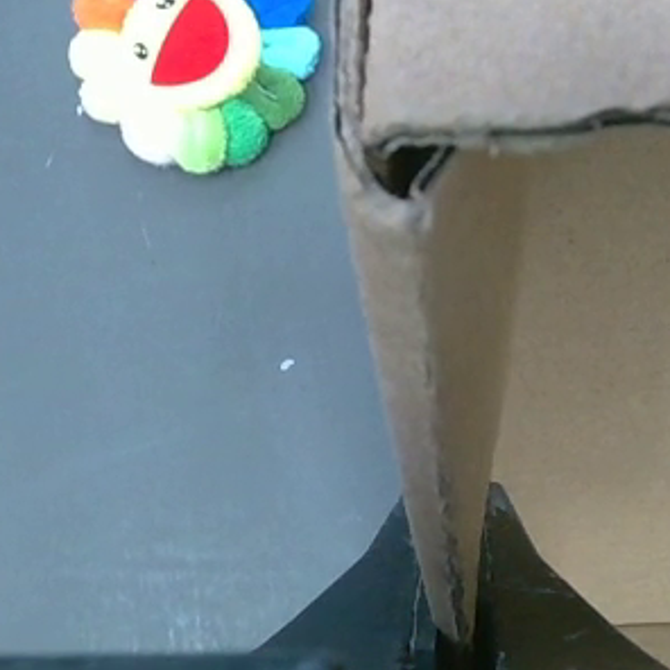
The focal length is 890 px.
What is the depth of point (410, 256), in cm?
6.0
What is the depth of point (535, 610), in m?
0.091
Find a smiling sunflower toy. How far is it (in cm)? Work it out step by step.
Position in the image: (193, 50)
Opposite edges: (73, 9), (301, 84)
Size in the image = √((301 − 73)² + (84 − 9)²) = 240 px
True size ≈ 6.9 cm
Distance = focal length × true size ÷ size in the image = 890 × 6.9 ÷ 240 = 25.6 cm
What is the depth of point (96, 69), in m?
0.250
